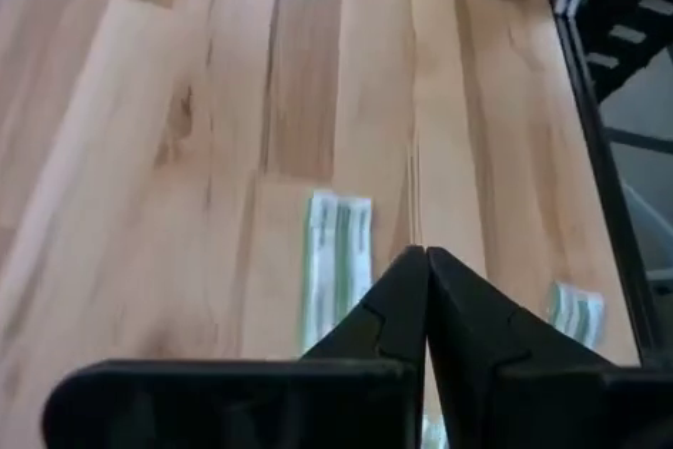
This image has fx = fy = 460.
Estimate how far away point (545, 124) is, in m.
0.326
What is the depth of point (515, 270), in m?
0.262
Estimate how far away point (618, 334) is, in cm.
26.4
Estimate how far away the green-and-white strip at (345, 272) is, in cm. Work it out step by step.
Actual span ≈ 3.3 cm
Opposite edges: (304, 270), (370, 274)
Apparent span = √((370 - 304)² + (274 - 270)²) = 66 px
Depth = focal length × actual span / apparent span = 460 × 3.3 / 66 = 23.0 cm
